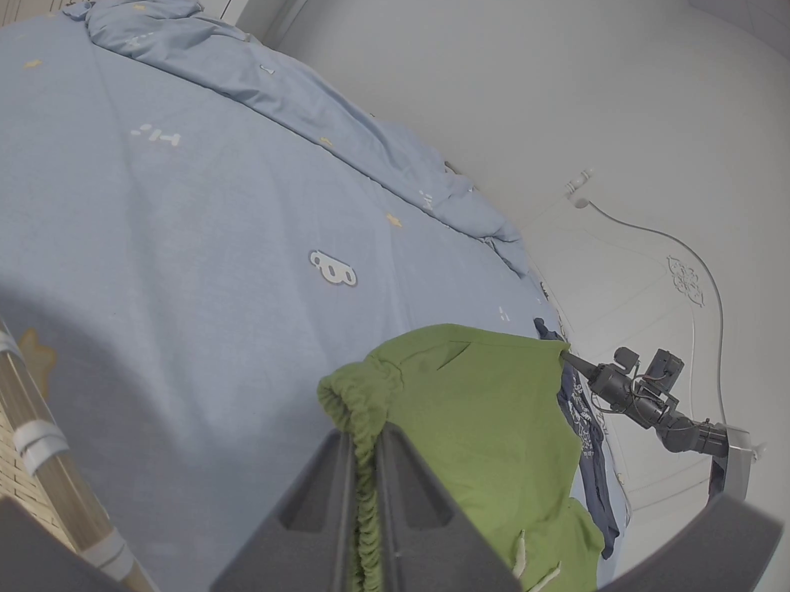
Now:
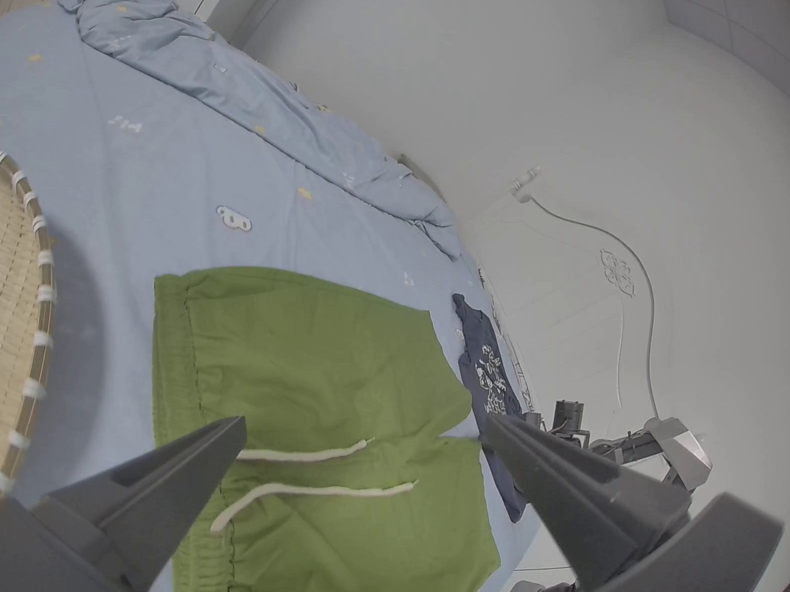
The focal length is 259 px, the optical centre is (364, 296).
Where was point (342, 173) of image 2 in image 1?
[419, 191]
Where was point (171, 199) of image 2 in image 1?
[244, 247]
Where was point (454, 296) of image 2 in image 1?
[536, 321]
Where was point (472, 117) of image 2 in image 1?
[515, 119]
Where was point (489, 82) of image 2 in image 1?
[530, 81]
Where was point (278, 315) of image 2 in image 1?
[427, 412]
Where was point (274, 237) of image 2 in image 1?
[385, 288]
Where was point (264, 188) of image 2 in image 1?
[354, 219]
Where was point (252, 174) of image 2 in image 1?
[336, 200]
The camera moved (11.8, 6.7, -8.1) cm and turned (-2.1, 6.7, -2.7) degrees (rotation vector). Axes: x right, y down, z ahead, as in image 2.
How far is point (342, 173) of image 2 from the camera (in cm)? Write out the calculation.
Match in image 1: (419, 191)
Lens distortion: too large to triangulate
Depth by eye ≈ 59.7 cm
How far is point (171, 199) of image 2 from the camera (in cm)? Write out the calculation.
Match in image 1: (244, 247)
Lens distortion: too large to triangulate
Depth by eye ≈ 25.4 cm
